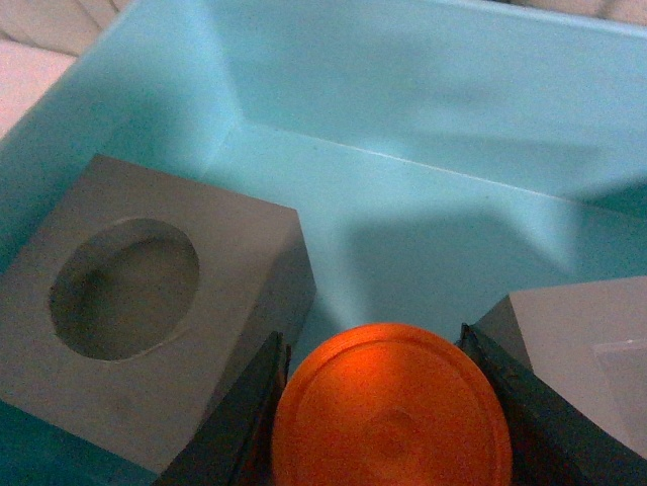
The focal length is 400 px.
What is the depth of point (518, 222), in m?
0.230
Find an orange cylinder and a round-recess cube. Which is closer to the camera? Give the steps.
Orange cylinder: at (388, 409), depth ≈ 7.8 cm
Round-recess cube: at (132, 305), depth ≈ 14.1 cm
Depths: 7.8 < 14.1
Closer to the camera: orange cylinder
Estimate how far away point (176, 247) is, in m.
0.149
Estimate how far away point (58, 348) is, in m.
0.126
